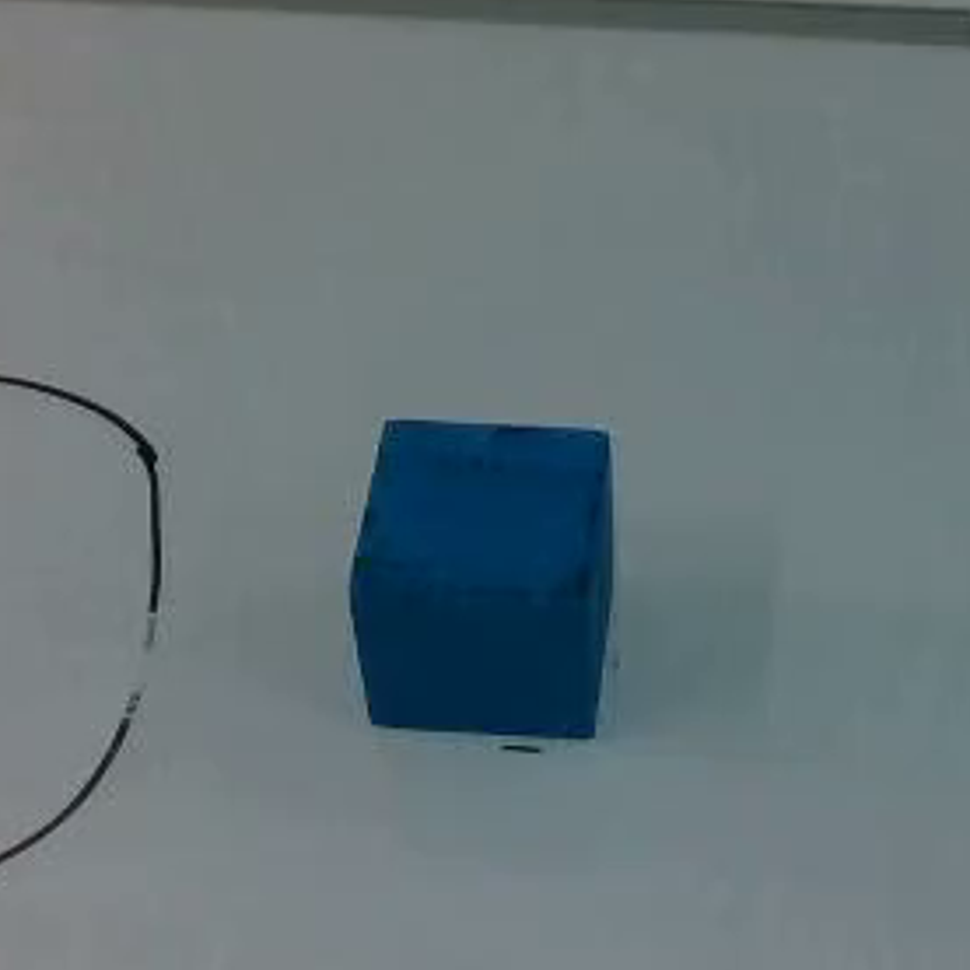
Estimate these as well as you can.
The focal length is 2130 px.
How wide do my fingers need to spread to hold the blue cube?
2.1 in

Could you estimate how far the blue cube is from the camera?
17.2 in

